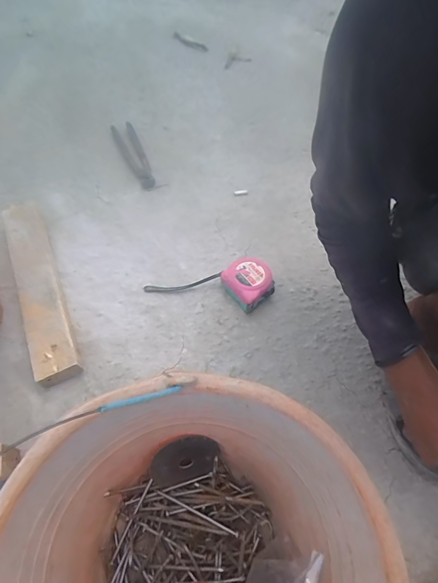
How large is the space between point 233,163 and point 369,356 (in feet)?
1.775

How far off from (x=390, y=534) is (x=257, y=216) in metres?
0.587

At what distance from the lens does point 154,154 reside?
845 mm

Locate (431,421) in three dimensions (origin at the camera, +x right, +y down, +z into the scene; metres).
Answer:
(0.228, 0.139, 0.371)

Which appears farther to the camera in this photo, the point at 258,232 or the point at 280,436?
the point at 258,232

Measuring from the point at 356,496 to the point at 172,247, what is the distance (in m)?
0.506

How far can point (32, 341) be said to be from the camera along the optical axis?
1.660 ft

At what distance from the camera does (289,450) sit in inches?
13.99

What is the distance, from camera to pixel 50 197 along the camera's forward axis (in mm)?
739

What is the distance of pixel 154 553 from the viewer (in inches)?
15.06

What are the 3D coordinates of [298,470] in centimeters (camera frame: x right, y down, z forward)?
(8.0, 17.9, 34.6)

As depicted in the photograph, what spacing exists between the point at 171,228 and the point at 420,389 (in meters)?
0.508

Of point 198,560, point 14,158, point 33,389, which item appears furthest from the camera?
point 14,158

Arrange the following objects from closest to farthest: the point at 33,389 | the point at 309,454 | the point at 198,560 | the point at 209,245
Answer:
the point at 309,454
the point at 198,560
the point at 33,389
the point at 209,245

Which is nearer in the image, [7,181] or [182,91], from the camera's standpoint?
[7,181]

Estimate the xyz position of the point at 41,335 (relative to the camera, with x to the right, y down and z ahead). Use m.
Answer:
(-0.264, 0.065, 0.515)

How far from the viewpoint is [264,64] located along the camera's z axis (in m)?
1.140

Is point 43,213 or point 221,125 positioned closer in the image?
point 43,213

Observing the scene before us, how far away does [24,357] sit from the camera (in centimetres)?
53.6

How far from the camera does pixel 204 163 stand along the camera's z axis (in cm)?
83.6

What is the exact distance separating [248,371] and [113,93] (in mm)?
1060

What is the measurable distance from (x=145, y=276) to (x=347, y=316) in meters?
0.361

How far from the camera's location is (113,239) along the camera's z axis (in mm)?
684
